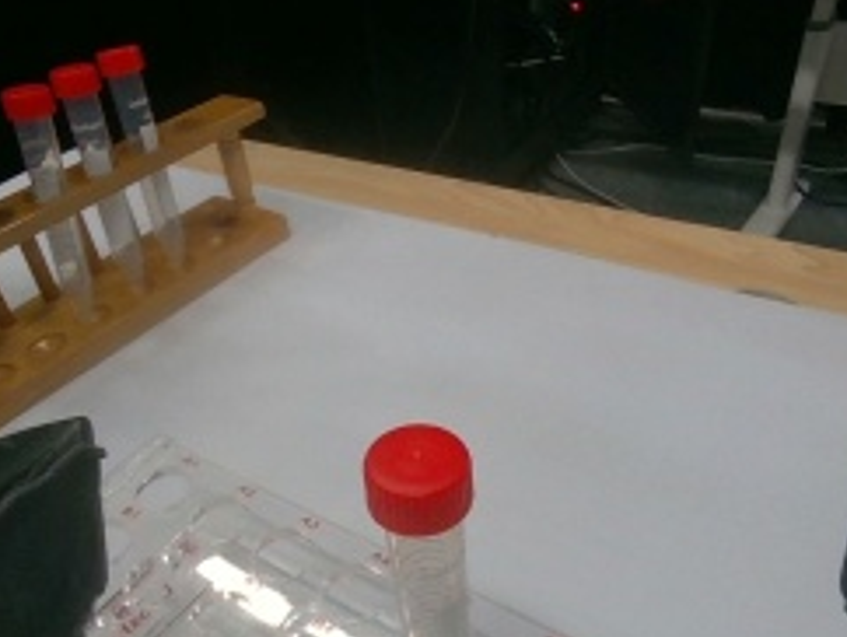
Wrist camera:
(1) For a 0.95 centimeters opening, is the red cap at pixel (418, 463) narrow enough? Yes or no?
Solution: No
